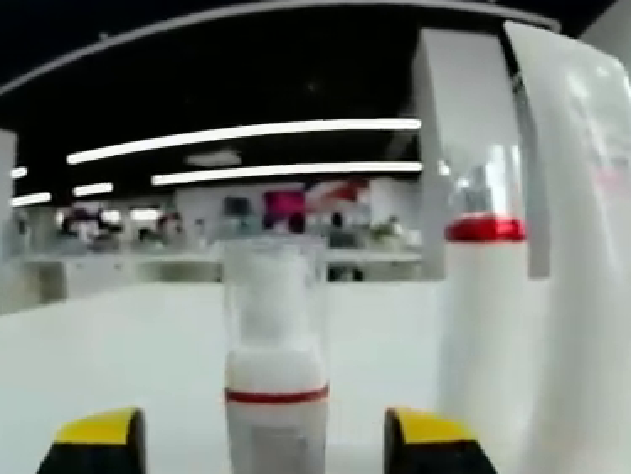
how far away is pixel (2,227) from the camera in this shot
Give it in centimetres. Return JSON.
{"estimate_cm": 288.3}
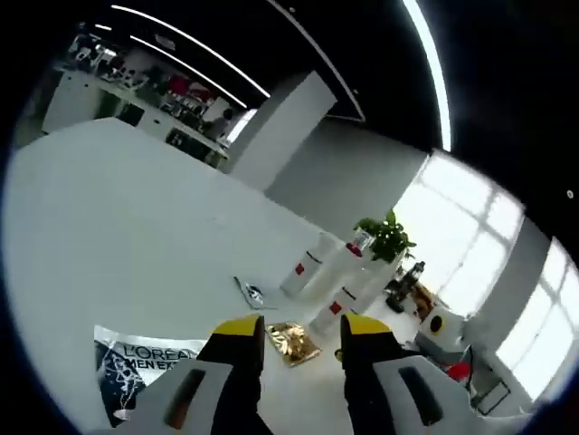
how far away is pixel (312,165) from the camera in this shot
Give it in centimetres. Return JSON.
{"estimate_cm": 330.7}
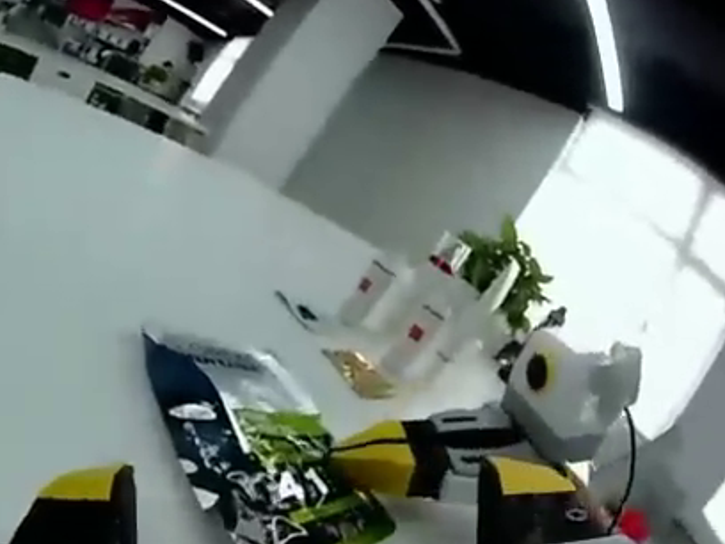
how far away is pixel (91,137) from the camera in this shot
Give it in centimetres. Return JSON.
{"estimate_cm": 47.5}
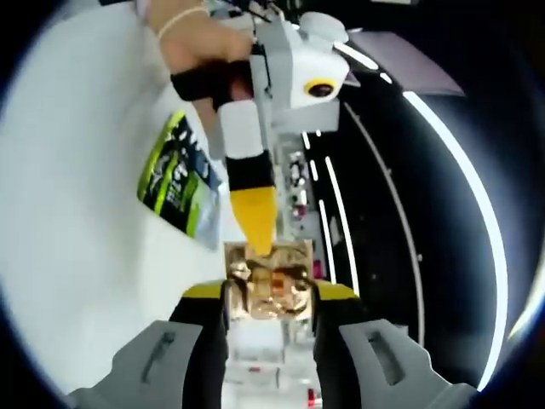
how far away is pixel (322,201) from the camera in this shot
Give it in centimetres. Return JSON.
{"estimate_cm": 519.4}
